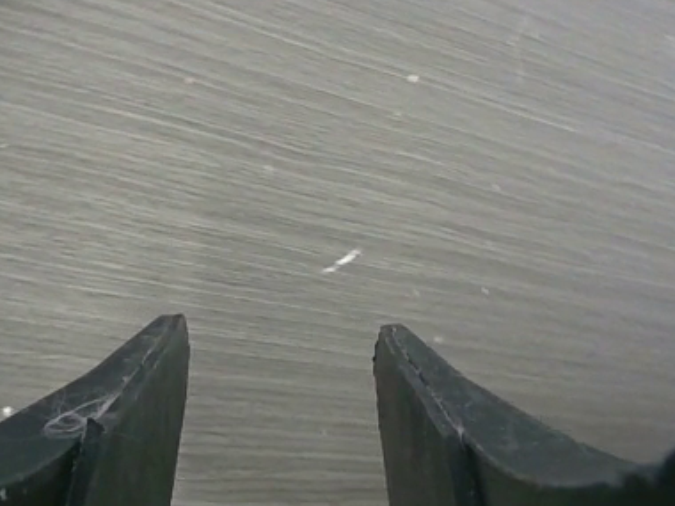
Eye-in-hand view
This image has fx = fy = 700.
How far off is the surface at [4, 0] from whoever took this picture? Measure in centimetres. 29 cm.
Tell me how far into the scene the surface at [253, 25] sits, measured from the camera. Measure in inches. 14 in.
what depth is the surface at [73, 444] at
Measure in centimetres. 8 cm.
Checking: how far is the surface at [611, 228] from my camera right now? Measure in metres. 0.43 m.
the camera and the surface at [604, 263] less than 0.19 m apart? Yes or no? No.
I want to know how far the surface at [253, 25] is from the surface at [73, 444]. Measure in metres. 0.30 m.
